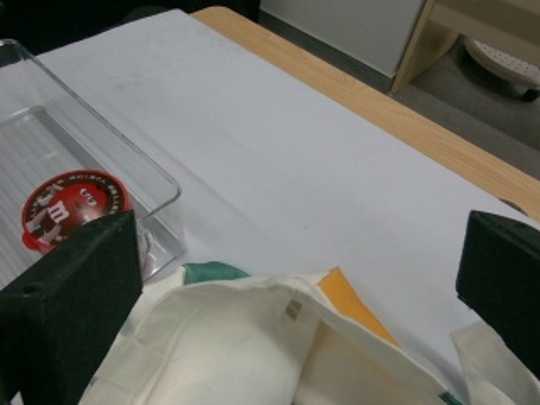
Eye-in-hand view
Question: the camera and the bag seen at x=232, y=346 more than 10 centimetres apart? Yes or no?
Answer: Yes

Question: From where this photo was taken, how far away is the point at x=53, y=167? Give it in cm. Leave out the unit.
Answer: 34.9

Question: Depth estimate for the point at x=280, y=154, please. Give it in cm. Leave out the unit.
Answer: 39.2

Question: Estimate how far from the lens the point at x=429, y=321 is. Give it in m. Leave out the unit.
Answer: 0.291

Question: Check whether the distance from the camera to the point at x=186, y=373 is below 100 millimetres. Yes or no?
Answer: No

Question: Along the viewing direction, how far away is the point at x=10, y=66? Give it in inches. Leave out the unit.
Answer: 14.1

